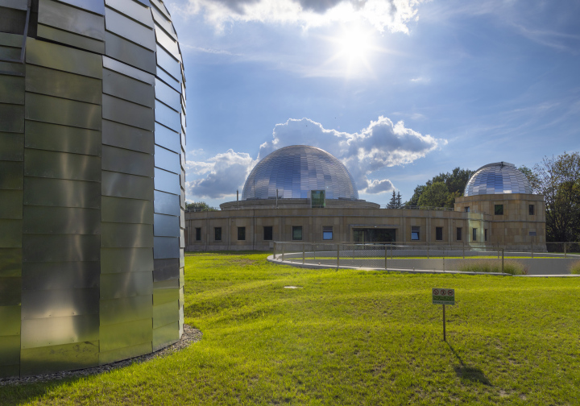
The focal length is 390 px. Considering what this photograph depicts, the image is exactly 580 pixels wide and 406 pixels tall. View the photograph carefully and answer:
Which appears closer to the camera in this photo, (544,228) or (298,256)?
(298,256)

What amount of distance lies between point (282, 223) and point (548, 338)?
114ft

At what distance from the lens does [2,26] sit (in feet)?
21.7

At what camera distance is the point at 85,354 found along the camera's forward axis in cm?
688

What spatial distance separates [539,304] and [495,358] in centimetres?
459

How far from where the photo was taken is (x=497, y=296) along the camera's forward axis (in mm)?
11922

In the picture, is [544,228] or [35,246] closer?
[35,246]

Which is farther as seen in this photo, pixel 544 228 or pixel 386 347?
pixel 544 228

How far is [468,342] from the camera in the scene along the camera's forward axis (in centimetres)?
833

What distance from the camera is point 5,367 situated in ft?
20.8

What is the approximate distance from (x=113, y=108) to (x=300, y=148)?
4918 cm

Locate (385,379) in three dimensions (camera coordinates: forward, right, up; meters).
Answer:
(7.00, 1.72, -3.18)

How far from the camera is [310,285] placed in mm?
14852

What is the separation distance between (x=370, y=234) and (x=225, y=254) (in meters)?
17.0

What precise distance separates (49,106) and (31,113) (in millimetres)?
301

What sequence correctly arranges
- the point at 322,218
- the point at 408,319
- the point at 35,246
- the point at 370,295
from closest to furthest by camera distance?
the point at 35,246
the point at 408,319
the point at 370,295
the point at 322,218

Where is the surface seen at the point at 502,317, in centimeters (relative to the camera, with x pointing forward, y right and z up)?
(1000, 546, -295)

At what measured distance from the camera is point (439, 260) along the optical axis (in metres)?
24.3

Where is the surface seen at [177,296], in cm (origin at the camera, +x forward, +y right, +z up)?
(869, -251, -210)

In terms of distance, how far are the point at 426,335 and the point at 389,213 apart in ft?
113

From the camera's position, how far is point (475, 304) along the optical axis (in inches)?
436

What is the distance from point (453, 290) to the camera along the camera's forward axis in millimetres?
8414

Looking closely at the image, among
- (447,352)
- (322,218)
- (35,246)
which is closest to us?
(35,246)
